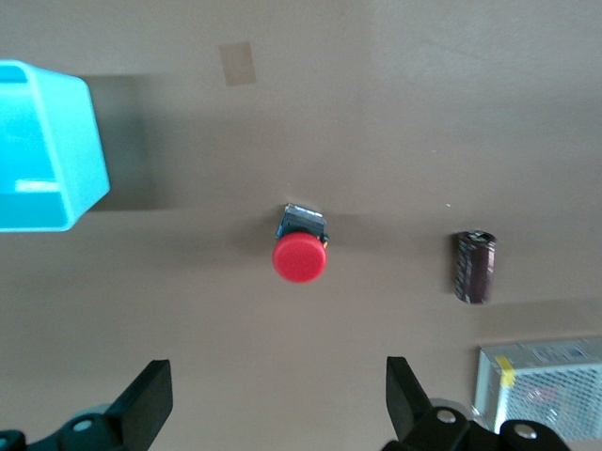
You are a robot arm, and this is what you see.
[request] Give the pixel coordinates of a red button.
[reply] column 301, row 256
